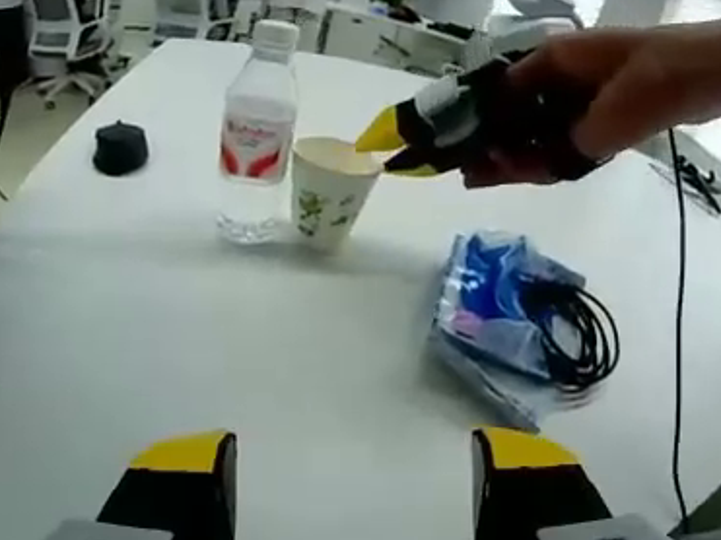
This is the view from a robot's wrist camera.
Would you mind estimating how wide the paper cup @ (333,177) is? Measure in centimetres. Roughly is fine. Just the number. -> 6
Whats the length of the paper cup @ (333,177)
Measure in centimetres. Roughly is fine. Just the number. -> 9
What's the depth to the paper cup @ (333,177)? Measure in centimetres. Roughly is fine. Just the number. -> 30
